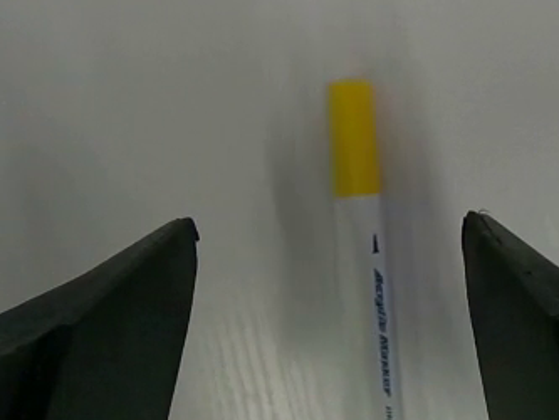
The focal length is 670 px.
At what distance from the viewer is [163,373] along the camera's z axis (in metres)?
0.128

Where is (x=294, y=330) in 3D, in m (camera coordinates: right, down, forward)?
(0.005, 0.032, 0.184)

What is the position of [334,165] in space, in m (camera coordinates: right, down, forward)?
(0.015, -0.012, 0.176)

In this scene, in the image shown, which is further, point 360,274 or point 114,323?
point 360,274

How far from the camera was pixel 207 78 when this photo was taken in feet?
0.617

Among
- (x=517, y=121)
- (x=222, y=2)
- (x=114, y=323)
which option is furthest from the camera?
(x=222, y=2)

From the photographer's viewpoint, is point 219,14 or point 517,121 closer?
point 517,121

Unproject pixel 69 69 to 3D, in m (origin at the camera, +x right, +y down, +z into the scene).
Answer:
(-0.062, -0.042, 0.200)

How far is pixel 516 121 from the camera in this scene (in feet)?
0.540

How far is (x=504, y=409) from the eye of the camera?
0.113 metres

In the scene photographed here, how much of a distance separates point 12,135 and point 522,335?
16.5 cm

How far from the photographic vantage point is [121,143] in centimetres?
19.6

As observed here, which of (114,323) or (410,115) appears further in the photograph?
(410,115)

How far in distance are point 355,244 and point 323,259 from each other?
0.033ft

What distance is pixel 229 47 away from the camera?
18.6 centimetres

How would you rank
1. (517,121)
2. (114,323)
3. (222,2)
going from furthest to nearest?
(222,2)
(517,121)
(114,323)

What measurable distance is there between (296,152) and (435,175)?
0.038 metres

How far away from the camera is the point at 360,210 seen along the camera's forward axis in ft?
0.575

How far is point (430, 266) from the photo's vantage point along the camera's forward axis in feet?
0.569

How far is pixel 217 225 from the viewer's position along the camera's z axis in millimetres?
189

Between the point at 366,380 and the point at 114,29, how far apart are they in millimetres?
122

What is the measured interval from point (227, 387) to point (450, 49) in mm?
110

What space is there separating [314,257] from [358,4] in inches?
2.74
